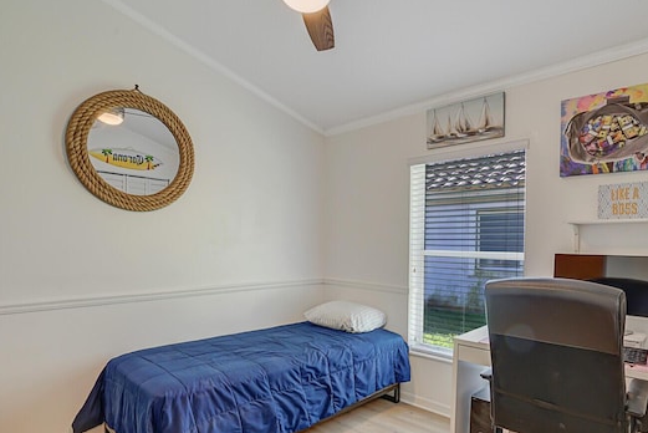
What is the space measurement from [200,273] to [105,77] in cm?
146

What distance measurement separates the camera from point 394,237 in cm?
317

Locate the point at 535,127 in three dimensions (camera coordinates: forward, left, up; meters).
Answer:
(2.39, -1.38, 0.58)

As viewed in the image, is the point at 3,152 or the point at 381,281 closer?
the point at 3,152

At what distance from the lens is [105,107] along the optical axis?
251 cm

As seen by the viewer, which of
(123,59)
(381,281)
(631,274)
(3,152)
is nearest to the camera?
(631,274)

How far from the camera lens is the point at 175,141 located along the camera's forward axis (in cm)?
282

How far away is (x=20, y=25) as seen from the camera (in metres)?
2.28

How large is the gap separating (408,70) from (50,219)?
96.0 inches

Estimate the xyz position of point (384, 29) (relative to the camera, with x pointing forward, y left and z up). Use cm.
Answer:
(229, -37, 113)

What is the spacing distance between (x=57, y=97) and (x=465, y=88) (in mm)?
2638

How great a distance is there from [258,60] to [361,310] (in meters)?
2.10

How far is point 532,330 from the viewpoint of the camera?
4.80 feet

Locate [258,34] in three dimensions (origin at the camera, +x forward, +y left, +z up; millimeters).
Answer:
(2592, 432, 1216)

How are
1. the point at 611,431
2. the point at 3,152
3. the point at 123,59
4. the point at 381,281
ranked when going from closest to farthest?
the point at 611,431 → the point at 3,152 → the point at 123,59 → the point at 381,281

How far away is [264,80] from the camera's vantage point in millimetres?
3164

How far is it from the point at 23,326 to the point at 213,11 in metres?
2.17

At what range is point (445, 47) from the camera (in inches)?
91.6

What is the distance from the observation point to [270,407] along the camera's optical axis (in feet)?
7.13

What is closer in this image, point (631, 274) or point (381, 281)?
point (631, 274)

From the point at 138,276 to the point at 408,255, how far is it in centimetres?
199

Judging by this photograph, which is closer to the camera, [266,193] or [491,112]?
[491,112]

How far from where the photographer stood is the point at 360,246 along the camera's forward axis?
11.3ft
